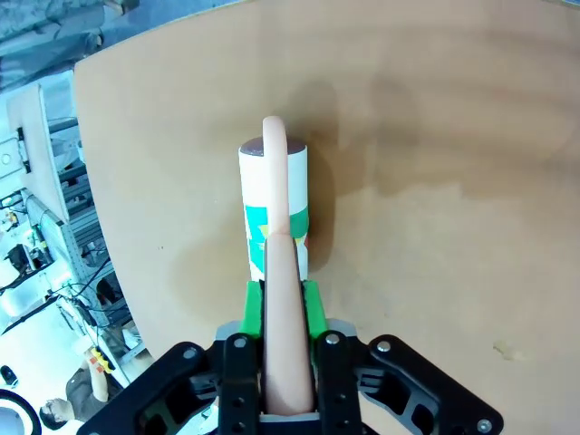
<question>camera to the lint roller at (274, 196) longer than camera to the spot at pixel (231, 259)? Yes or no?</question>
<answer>no</answer>
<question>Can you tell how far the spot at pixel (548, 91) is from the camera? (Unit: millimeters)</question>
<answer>116</answer>
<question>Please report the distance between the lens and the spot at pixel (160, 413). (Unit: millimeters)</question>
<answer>83</answer>
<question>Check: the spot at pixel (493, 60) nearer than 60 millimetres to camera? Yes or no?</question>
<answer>no</answer>
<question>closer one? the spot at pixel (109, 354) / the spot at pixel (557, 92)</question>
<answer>spot at pixel (557, 92)</answer>
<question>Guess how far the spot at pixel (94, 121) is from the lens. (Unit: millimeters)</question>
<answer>378</answer>
